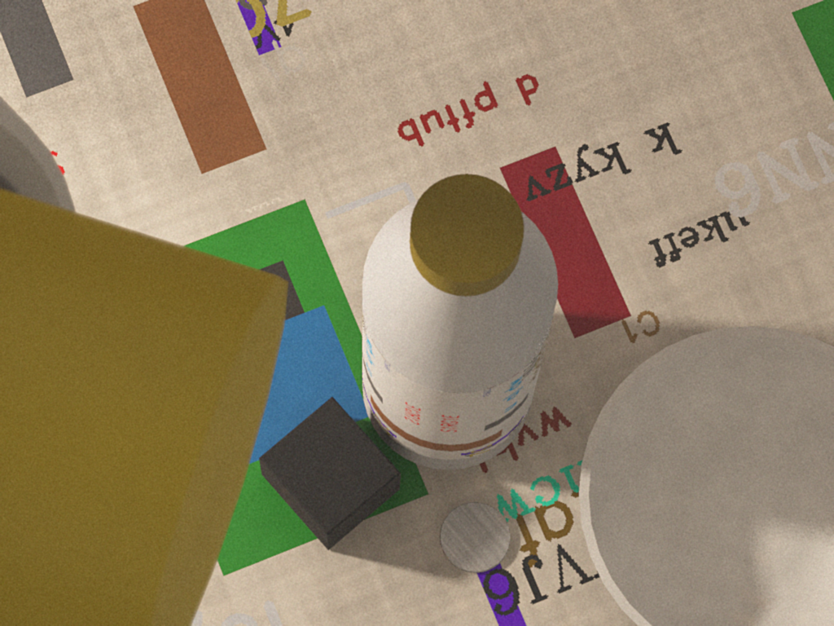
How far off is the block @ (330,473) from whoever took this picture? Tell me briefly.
Maybe 33.3 in.
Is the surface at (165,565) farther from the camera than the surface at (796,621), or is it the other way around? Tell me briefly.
The surface at (796,621), by depth.
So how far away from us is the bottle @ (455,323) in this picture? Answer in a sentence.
It's roughly 29.1 in from the lens.
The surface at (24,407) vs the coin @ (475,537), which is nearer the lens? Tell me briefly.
the surface at (24,407)
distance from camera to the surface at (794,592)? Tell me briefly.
About 33.8 in from the camera.
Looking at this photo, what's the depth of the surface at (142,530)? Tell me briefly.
Looks like 15.6 in.
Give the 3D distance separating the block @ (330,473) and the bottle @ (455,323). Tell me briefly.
Looks like 4.8 in.
